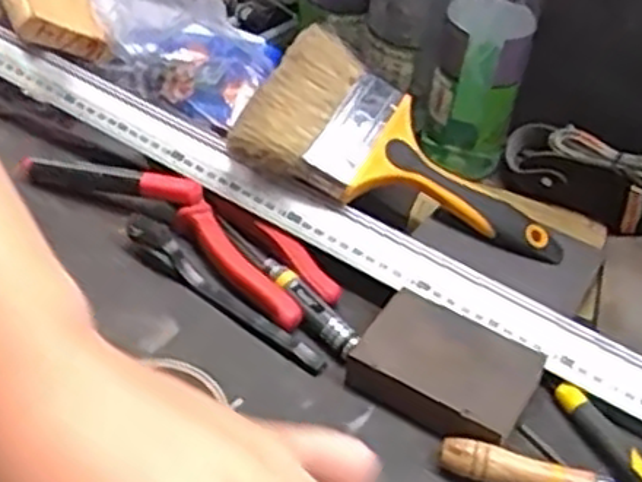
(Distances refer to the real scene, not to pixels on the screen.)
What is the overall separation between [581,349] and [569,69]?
9.46 inches

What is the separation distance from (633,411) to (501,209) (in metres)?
0.160

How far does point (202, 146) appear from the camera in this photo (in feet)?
2.058

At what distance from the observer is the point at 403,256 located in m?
0.572

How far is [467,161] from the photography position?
707mm

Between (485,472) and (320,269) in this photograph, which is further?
(320,269)

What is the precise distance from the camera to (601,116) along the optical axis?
682 millimetres

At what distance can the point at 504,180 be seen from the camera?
0.694 meters

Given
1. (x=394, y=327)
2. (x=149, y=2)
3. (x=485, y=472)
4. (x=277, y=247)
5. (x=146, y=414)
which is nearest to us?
(x=146, y=414)

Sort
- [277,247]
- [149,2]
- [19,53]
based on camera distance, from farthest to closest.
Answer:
[149,2], [19,53], [277,247]

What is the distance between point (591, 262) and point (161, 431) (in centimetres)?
41.8

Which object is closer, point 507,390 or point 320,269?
point 507,390

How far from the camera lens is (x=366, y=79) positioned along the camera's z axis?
0.628 metres

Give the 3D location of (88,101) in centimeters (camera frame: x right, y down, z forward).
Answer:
(-17.1, -10.3, 65.3)

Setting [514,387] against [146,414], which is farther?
[514,387]

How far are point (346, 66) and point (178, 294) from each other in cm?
19.7

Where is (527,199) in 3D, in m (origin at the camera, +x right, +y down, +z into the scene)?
(0.160, -0.032, 0.687)

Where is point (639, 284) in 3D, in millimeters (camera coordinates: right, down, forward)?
(213, 29, 590)

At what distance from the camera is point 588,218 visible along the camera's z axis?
671 millimetres

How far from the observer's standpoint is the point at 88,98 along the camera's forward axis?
65.4cm

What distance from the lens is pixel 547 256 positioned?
1.977 ft

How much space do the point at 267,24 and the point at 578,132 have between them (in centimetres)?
27.7

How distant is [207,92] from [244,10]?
12.0 cm
